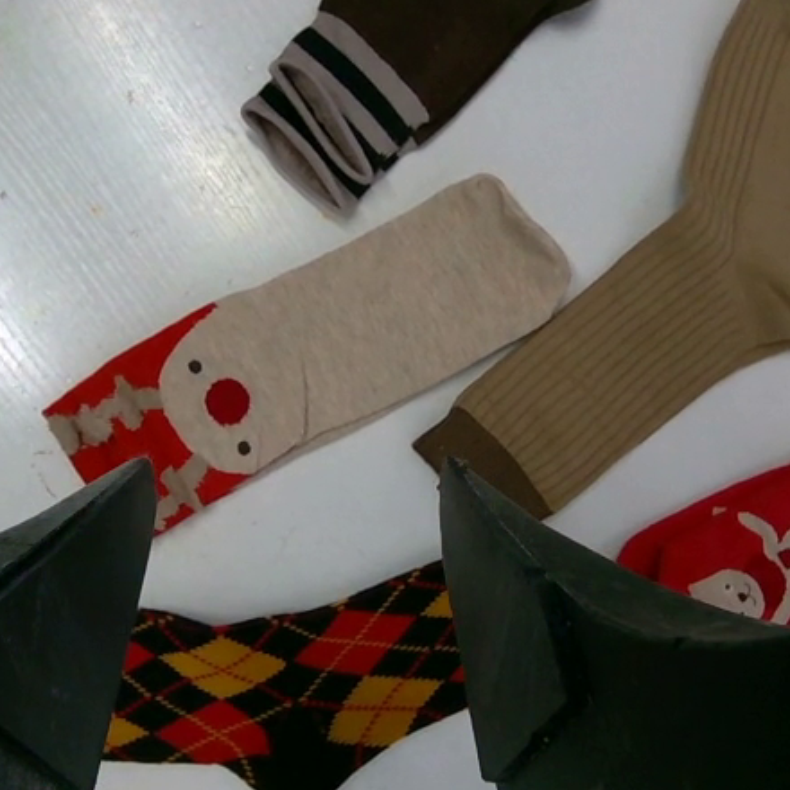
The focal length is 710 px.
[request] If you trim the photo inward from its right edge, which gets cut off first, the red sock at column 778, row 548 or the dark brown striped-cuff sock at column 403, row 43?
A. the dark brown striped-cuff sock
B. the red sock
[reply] B. the red sock
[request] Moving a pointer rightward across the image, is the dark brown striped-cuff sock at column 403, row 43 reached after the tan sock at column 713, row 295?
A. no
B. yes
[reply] A. no
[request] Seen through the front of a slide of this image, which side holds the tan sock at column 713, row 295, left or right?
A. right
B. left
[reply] A. right
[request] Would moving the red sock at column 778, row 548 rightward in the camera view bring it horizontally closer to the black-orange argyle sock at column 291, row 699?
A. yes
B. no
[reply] B. no
